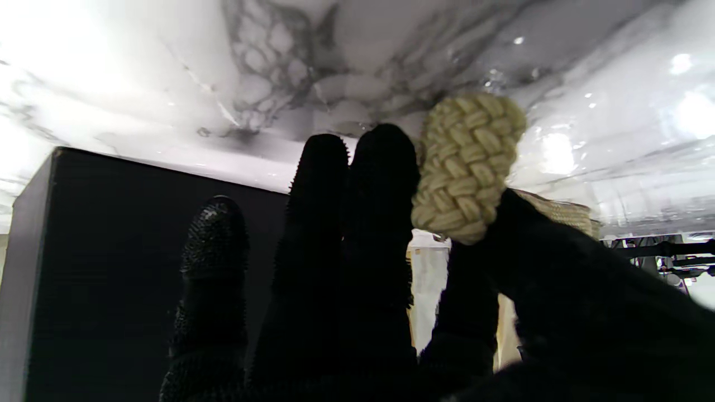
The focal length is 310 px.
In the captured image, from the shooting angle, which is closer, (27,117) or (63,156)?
(27,117)

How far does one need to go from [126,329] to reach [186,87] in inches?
4.34

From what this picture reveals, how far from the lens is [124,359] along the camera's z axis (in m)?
0.13

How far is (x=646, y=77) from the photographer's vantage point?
85 millimetres

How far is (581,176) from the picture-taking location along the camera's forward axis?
7.36 inches

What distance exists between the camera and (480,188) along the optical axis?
0.252 ft

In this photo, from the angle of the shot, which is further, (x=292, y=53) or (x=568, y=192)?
(x=568, y=192)

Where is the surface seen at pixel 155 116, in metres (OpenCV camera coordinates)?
(-0.063, -0.029, 0.099)

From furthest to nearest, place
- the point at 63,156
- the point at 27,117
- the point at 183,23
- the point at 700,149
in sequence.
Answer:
1. the point at 700,149
2. the point at 63,156
3. the point at 27,117
4. the point at 183,23

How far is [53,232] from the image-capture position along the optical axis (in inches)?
4.45

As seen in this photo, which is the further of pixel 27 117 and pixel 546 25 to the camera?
pixel 27 117

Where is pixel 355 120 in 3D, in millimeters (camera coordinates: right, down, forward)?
(2, -29, 106)

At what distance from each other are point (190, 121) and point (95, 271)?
0.254 feet

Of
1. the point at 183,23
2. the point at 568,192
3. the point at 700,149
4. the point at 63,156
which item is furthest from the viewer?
the point at 568,192

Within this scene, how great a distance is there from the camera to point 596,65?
79 millimetres

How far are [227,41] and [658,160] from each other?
21.3 centimetres

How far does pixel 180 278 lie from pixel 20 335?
5.7 cm

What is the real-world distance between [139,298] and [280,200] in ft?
0.30

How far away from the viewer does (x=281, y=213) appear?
0.20 metres

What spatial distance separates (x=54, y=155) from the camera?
0.12 meters

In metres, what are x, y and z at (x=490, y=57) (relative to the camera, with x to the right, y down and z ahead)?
(0.035, -0.037, 0.076)

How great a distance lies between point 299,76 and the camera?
0.263 feet

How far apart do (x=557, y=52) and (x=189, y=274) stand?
120 millimetres
